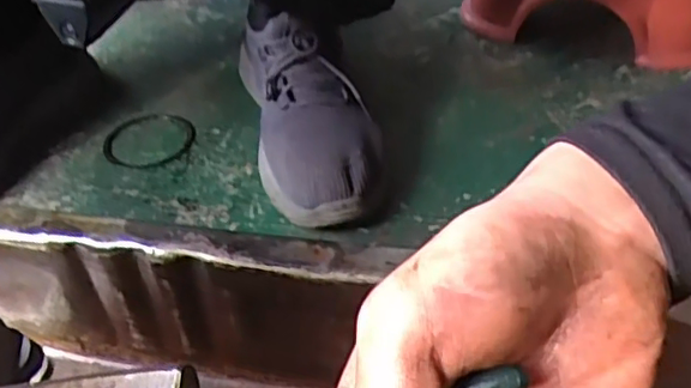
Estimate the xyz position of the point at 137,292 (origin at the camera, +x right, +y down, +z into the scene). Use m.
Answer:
(-0.115, 0.055, 0.389)

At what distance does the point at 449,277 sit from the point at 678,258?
0.074 metres

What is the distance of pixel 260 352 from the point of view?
0.399 metres

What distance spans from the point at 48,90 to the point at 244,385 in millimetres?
327

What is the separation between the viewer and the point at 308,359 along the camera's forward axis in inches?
15.31

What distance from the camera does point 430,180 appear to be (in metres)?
0.549

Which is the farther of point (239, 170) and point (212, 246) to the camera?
point (239, 170)

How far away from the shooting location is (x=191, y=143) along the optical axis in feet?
1.937

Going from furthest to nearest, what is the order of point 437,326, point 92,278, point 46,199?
point 46,199 → point 92,278 → point 437,326

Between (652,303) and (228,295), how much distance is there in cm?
23.3

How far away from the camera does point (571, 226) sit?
0.624ft

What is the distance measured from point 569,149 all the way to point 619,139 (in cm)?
1.5

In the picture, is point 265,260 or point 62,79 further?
point 62,79

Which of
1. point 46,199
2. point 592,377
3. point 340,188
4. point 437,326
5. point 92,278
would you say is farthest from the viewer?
point 46,199

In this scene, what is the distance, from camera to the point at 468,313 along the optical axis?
16.8cm

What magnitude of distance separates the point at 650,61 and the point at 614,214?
0.542m

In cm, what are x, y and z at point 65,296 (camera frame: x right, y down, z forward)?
(-16.0, 5.9, 40.4)

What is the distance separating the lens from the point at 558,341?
0.188 metres

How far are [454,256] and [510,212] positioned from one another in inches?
0.94

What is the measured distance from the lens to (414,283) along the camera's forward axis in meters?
0.172

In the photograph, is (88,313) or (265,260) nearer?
(265,260)

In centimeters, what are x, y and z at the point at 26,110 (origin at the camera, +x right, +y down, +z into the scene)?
(-26.5, -6.9, 58.7)

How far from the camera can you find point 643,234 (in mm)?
198
